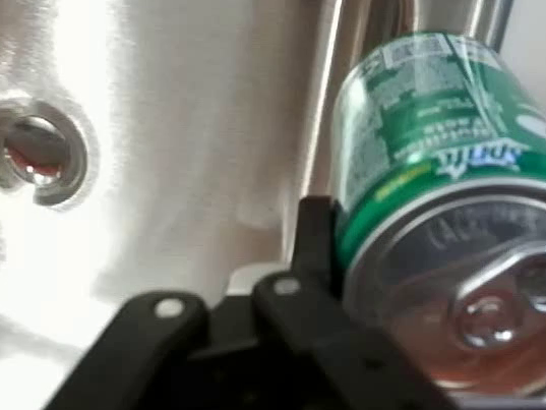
Of the two, the spot at pixel column 126, row 399 and the green Sprite can at column 480, row 222, the farther is the green Sprite can at column 480, row 222.
From the lens, the drain at column 34, row 152 is about 43.5cm away.
The spot at pixel column 63, row 43 has a depth from the camera of 40.3cm.
The spot at pixel column 295, row 70 has a depth from the camera of 38.0cm.
When the spot at pixel column 9, row 170 and the spot at pixel column 484, row 403 are compared by distance to the camera, the closer is the spot at pixel column 484, row 403.
Out of the spot at pixel column 352, row 336 and the spot at pixel column 60, row 148, closest to the camera is the spot at pixel column 352, row 336.
From the drain at column 34, row 152 to the spot at pixel column 484, row 403 it is 37.7cm.
